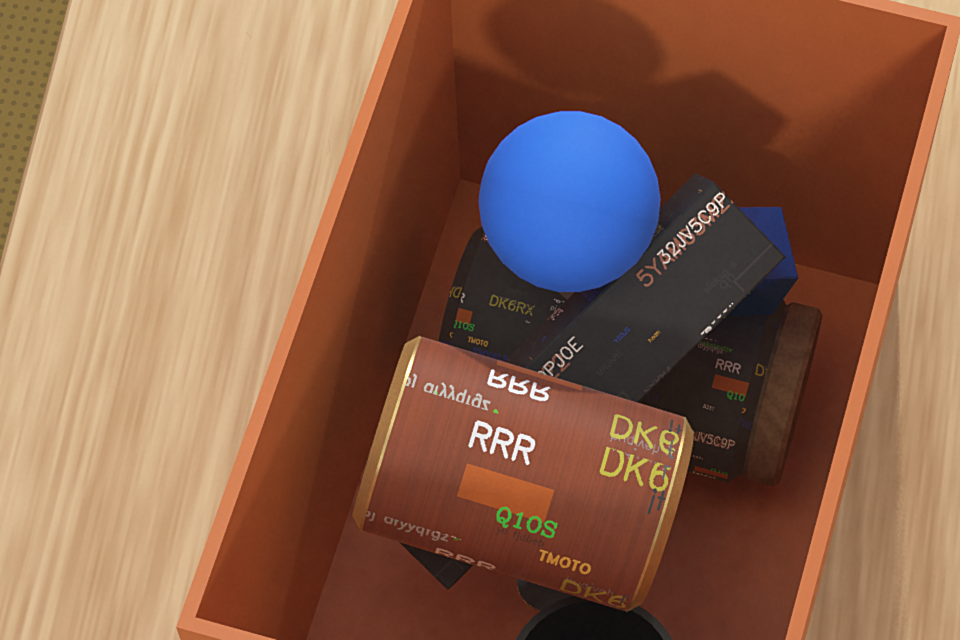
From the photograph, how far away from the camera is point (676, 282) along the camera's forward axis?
3.638 feet

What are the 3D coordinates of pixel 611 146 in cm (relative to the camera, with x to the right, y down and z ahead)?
(4.7, -6.3, 107.6)

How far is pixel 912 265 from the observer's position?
1285mm

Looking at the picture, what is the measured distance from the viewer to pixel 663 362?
111.2cm

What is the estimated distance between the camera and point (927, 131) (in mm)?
1063

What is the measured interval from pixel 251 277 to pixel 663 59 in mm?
228

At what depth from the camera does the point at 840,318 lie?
127.2cm

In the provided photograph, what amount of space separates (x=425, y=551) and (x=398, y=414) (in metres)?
0.079

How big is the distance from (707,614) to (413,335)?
17.5 cm

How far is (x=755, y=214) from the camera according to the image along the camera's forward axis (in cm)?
116.9

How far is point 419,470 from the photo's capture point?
1.054m

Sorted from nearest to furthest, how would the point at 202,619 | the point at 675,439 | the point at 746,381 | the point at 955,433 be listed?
the point at 202,619
the point at 675,439
the point at 746,381
the point at 955,433

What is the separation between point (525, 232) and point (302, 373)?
0.311ft

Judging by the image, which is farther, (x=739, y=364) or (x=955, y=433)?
(x=955, y=433)

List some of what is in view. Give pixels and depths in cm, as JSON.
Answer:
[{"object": "ball", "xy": [569, 201], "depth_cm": 106.6}]

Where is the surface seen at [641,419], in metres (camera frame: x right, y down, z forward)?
(0.058, 0.036, 1.072)

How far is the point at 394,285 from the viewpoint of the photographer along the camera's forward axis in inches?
47.53

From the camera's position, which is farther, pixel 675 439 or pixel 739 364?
pixel 739 364
